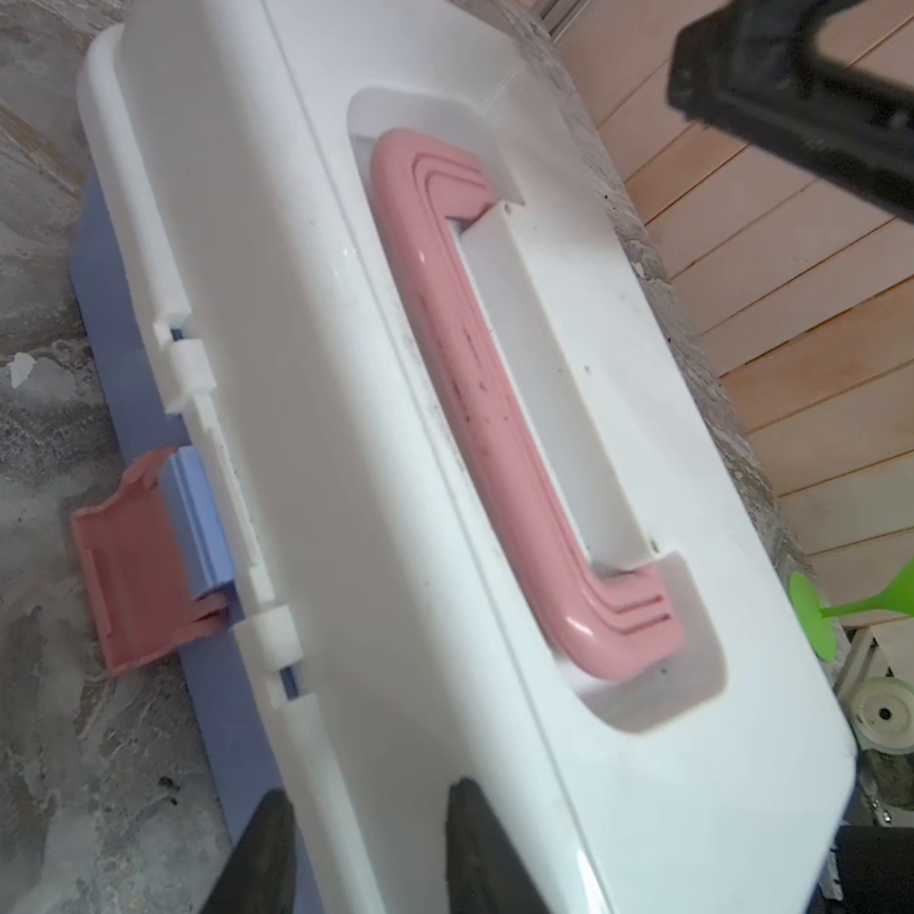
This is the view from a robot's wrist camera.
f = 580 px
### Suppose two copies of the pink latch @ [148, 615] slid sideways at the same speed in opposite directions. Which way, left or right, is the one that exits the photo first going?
left

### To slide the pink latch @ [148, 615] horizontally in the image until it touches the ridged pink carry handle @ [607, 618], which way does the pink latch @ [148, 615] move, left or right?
right

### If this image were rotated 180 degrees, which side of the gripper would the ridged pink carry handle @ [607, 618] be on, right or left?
left

